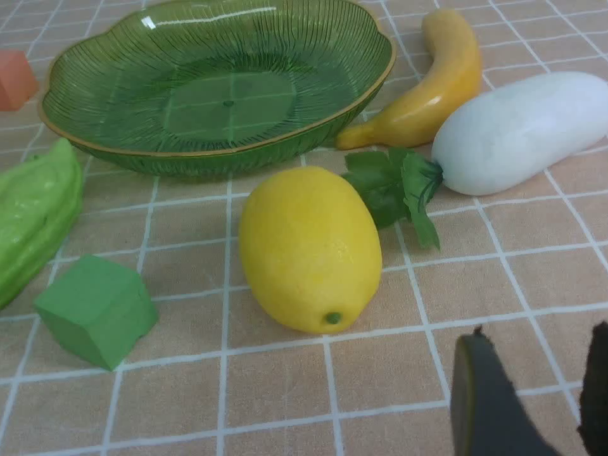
Question: Please give distance of point [1, 261] from the lemon seen at [309, 249]. Write can't see it for anything that's not in the picture.
Answer: 6.3 inches or so.

Question: Where in the image can you see a radish? Write can't see it for anything that's not in the picture.
Answer: [524, 129]

